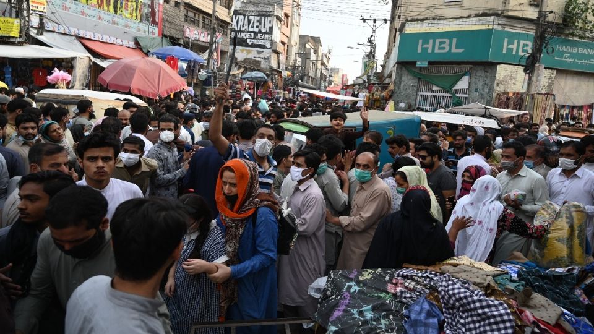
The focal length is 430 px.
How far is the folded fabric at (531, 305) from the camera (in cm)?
260.5
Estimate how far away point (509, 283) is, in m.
2.830
